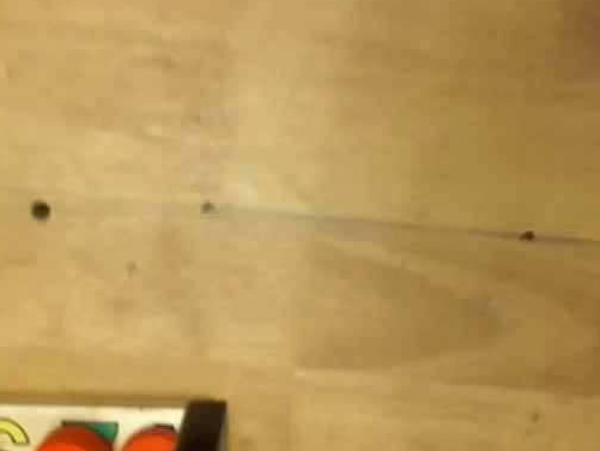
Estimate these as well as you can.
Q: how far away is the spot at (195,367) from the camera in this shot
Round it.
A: Estimated at 42 cm.
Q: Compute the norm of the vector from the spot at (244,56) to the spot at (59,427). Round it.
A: approx 20 cm
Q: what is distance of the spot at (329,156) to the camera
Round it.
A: Looks like 39 cm.
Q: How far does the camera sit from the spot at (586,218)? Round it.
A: It's 39 cm away.
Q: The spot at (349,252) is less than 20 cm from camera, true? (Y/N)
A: N.
